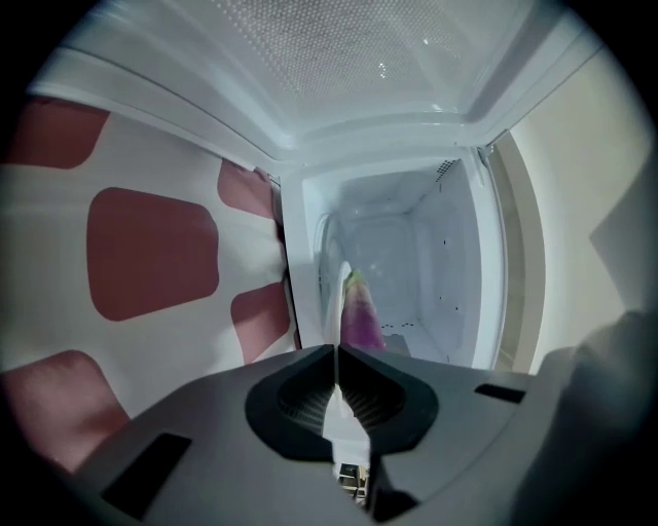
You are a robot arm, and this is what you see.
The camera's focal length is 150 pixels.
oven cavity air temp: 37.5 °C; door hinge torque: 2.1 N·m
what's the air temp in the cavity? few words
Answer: 37.5 °C
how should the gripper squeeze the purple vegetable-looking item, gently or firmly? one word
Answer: gently
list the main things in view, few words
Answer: open microwave, purple and white vegetable-like item, gripper, red-and-white patterned surface
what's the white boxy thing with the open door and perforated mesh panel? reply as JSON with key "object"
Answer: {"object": "microwave"}
How much distance lies between point [210, 372] and the eggplant at pixel [360, 316], point to point? A rough figure will do. Write numbers in words.
Answer: thirteen centimetres
What's the distance to the eggplant at pixel [360, 316] from the camera position? A rough figure will do. Write numbers in words.
Answer: fourteen centimetres
Are the camera and point [247, 264] separated by more than 20 centimetres? (yes/no)
Answer: no
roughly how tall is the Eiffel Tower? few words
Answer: about 330 metres
